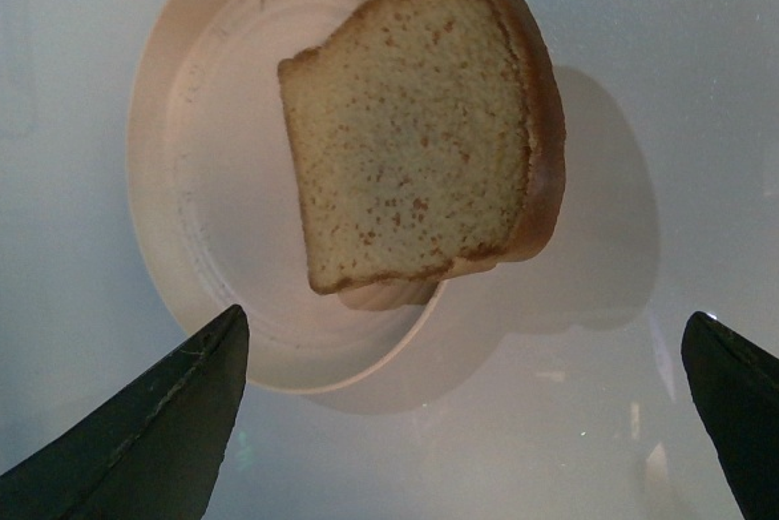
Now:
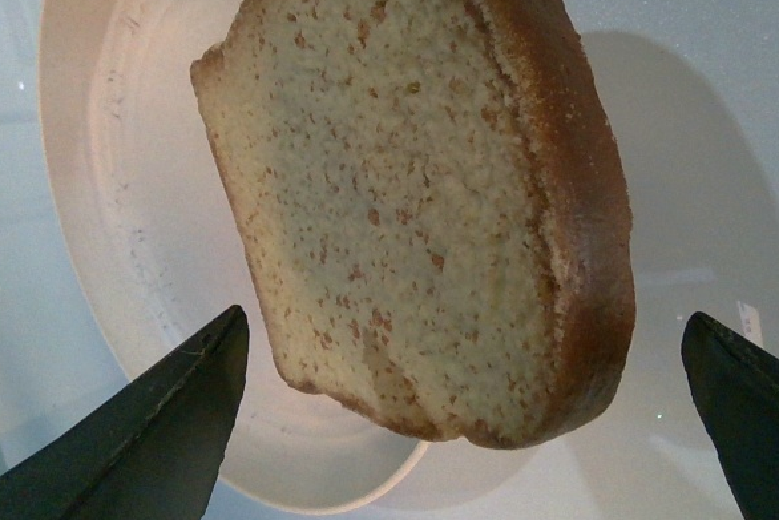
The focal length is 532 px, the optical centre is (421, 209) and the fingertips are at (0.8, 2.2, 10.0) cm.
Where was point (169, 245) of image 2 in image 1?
[213, 206]
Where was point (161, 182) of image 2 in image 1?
[219, 153]
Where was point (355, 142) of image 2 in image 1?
[419, 98]
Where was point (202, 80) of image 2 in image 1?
[290, 72]
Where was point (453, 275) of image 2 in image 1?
[474, 161]
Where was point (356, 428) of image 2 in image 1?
[362, 335]
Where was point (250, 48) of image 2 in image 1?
[345, 48]
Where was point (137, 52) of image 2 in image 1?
[220, 54]
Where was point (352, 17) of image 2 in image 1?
[431, 29]
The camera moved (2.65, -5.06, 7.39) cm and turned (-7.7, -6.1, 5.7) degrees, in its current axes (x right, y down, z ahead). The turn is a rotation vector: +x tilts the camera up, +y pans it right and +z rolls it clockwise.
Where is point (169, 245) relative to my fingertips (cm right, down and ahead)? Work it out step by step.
In image 1: (213, 206)
Lens distortion: small
With the camera's turn undone = (213, 206) rotated by (7.7, 6.1, -5.7) degrees = (272, 153)
Disparity in x = 272 − 169 = 103 px
Pixels from centre = 272 − 421 = -149 px
Depth = (focal length × move right − pixels from centre × move ahead) / disparity = (532 × 2.65 − (-149) × 7.39) / 103 = (1409.8 − (-1101.11)) / 103 = 2510.91 / 103 = 24.4 cm
Right of the camera ≈ -11.7 cm
Down from the camera ≈ 1.7 cm
From the fingertips = (right, down, depth) − fingertips = (-11.7, 1.7, 24.4) − (0.8, 2.2, 10.0) = (-12.5, -0.5, 14.4) cm
If I closed now, would that point be between the fingertips? no
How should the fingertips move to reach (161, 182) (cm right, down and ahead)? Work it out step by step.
In image 1: (219, 153)
Lens distortion: small
With the camera's turn undone = (219, 153) rotated by (7.7, 6.1, -5.7) degrees = (270, 100)
Disparity in x = 270 − 161 = 109 px
Pixels from centre = 270 − 421 = -151 px
Depth = (focal length × move right − pixels from centre × move ahead) / disparity = (532 × 2.65 − (-151) × 7.39) / 109 = (1409.8 − (-1115.89)) / 109 = 2525.69 / 109 = 23.2 cm
Right of the camera ≈ -11.5 cm
Down from the camera ≈ -1.2 cm
From the fingertips = (right, down, depth) − fingertips = (-11.5, -1.2, 23.2) − (0.8, 2.2, 10.0) = (-12.3, -3.4, 13.2) cm
If I closed now, would that point be between the fingertips? no
